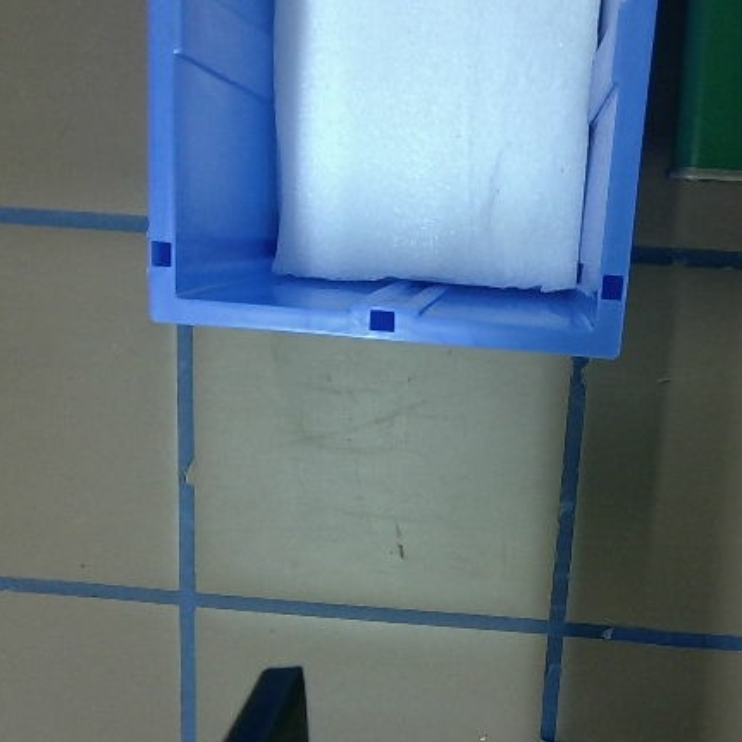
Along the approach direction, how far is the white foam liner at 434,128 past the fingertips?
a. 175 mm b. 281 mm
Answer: b
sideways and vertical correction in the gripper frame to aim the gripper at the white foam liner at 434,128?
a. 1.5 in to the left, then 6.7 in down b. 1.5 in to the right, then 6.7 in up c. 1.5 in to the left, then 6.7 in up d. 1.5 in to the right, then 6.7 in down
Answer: c
